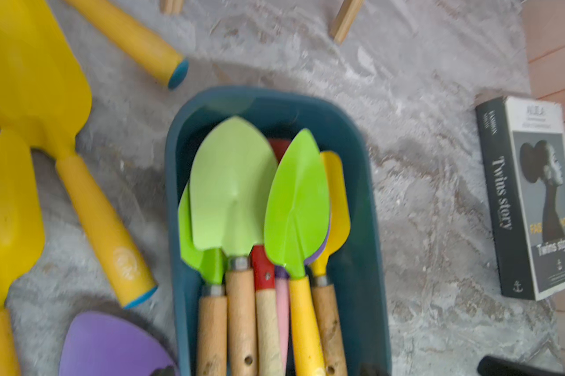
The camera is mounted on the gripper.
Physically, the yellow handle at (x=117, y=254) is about 10.0 cm in length.
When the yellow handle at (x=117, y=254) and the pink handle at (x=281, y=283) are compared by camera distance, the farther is the pink handle.
